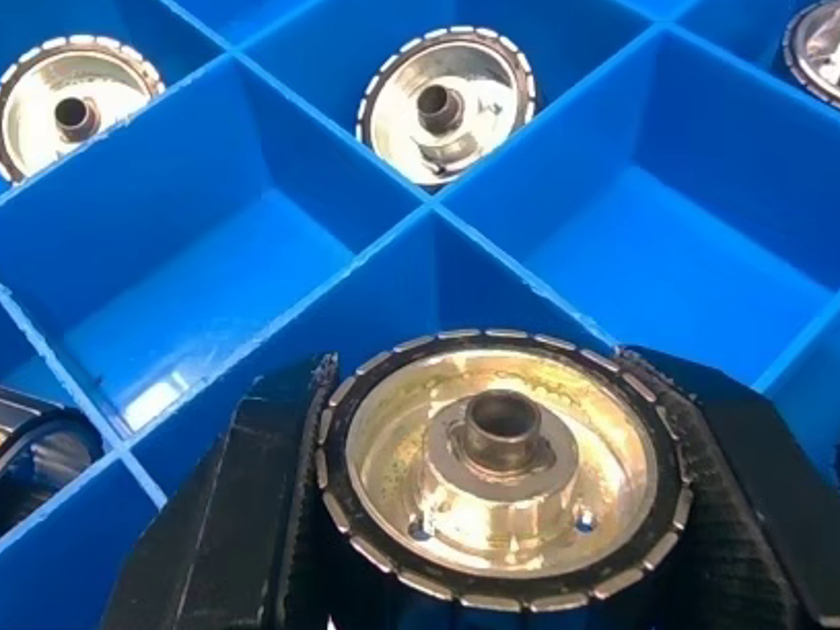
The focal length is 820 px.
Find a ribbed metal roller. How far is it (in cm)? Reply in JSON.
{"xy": [501, 456], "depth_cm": 7.5}
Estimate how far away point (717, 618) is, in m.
0.069
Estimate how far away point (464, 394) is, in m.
0.085
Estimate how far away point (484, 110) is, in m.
0.158
